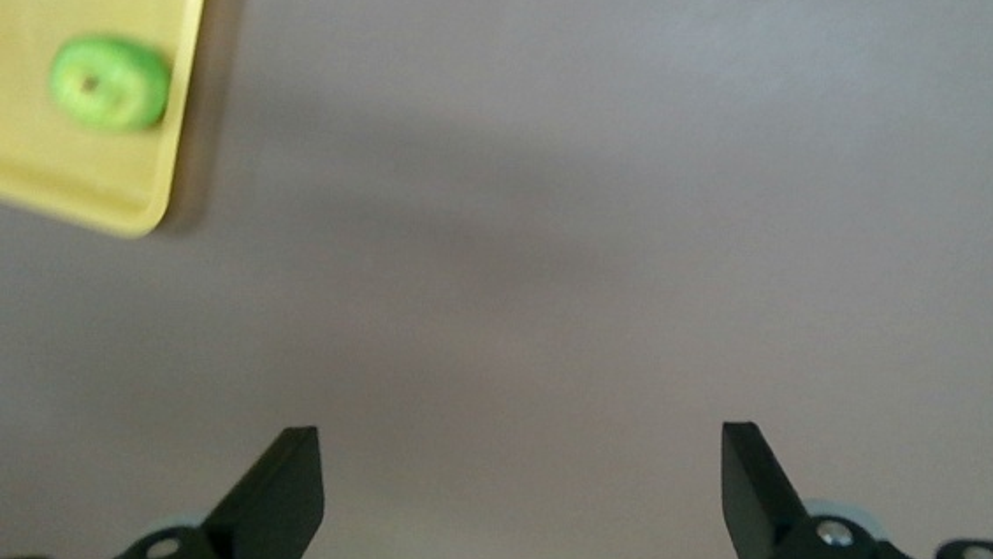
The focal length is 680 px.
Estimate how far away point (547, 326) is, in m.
0.583
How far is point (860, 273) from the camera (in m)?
0.548
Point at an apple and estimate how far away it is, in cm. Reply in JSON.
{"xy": [111, 81], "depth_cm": 51.7}
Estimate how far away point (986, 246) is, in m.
0.534
